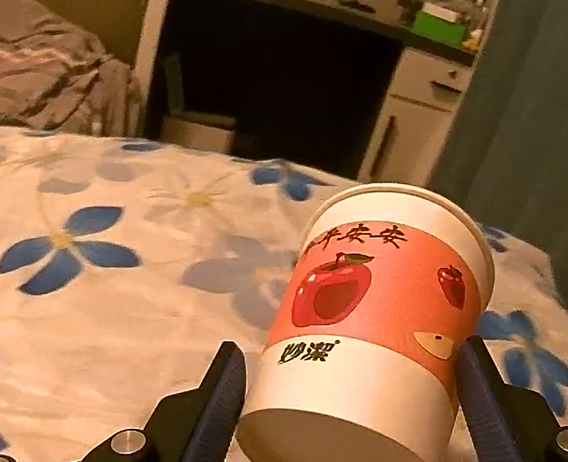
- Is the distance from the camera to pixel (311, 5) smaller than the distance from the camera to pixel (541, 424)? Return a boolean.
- false
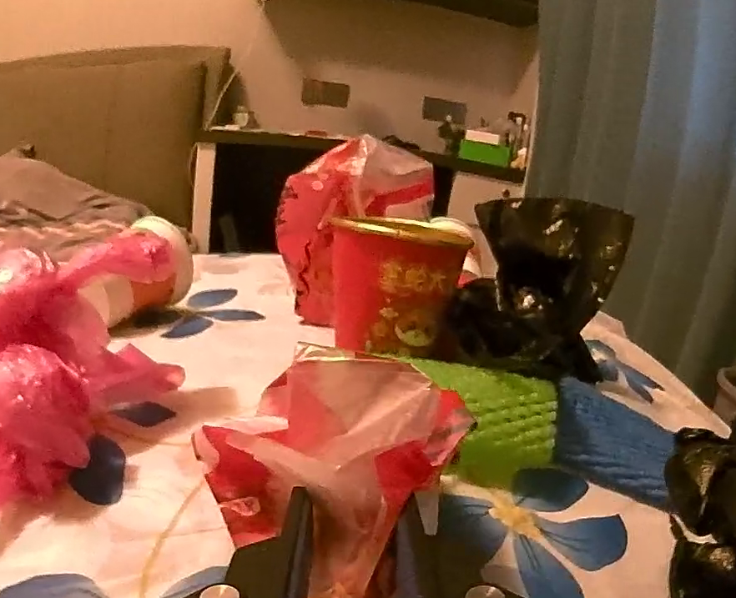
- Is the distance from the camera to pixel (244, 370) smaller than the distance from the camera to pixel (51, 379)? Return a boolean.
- false
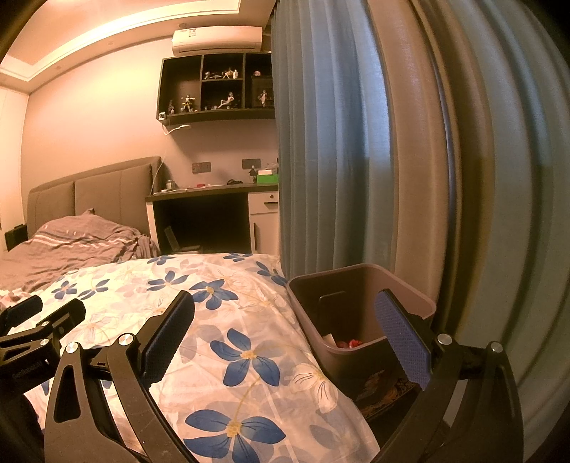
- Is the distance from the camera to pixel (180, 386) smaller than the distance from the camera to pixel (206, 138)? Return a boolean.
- true
